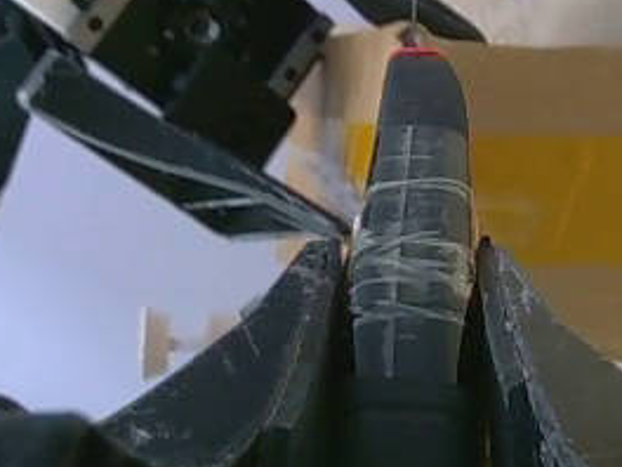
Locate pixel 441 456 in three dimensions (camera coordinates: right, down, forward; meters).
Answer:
(0.015, 0.025, 0.105)

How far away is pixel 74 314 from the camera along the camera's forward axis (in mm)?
888

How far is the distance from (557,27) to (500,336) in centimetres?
40.4

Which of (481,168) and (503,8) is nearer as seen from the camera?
(481,168)

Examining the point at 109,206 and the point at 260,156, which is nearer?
the point at 260,156

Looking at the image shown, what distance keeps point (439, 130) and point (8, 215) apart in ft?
2.505

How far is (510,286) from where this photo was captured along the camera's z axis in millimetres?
120

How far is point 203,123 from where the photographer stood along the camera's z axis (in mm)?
369

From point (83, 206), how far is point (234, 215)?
53.7 centimetres

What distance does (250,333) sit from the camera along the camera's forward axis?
0.106 m

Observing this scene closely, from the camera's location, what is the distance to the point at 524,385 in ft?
0.293

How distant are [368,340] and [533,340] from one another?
24mm

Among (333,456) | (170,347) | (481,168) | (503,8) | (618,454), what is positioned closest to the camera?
(618,454)

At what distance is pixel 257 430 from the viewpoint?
0.260ft

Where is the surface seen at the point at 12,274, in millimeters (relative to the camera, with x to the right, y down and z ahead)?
(-265, 35, 872)

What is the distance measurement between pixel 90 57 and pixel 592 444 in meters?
0.311

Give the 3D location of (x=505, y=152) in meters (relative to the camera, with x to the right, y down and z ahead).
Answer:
(0.060, -0.025, 0.282)

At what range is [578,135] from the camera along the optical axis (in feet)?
0.938

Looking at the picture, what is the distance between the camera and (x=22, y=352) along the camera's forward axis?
889 millimetres

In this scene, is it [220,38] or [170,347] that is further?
[170,347]

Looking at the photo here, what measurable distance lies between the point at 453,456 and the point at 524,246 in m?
0.195

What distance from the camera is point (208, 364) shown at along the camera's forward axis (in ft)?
0.321

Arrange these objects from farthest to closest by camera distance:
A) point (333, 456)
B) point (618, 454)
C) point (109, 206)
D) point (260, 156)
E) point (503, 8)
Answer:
point (109, 206) → point (503, 8) → point (260, 156) → point (333, 456) → point (618, 454)
